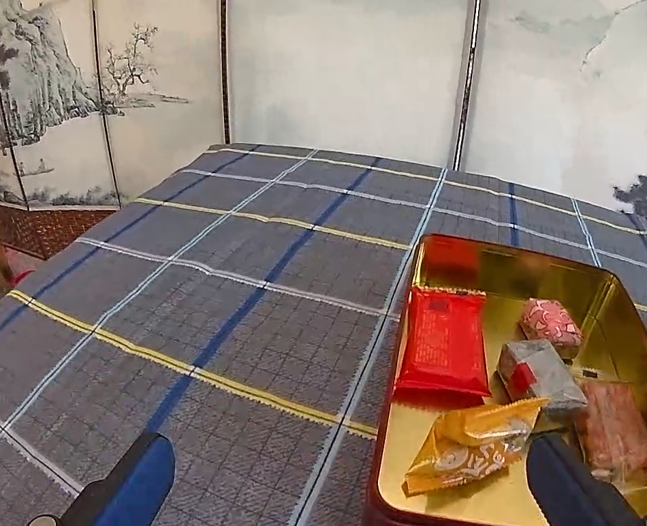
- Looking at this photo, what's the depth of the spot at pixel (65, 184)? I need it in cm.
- 124.6 cm.
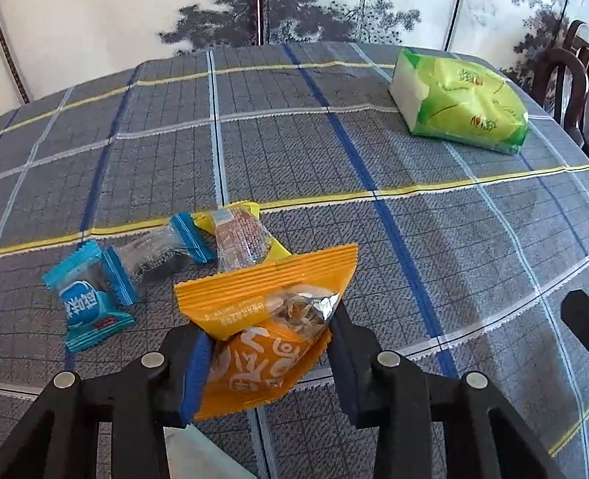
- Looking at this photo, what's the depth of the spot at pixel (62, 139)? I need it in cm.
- 24.1 cm.
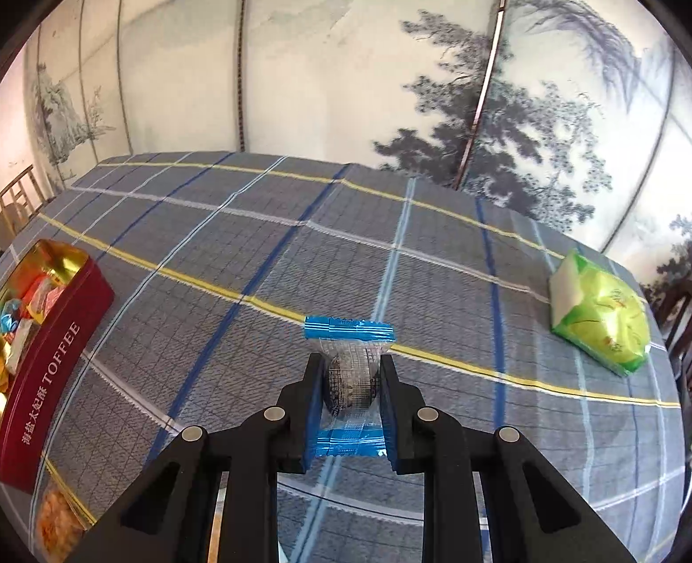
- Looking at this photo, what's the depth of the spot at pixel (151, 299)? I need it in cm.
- 19.3 cm.
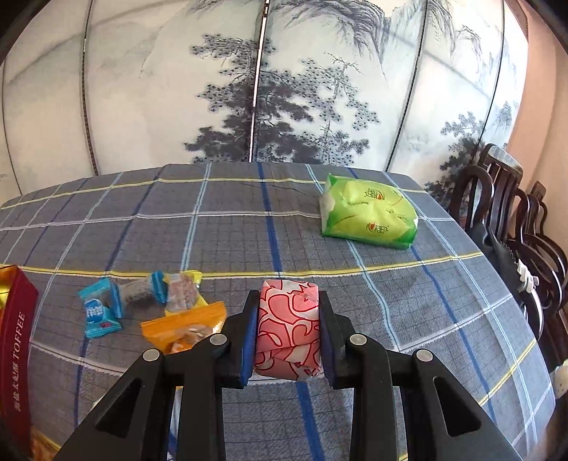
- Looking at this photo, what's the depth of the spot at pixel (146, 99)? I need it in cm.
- 41.9 cm.
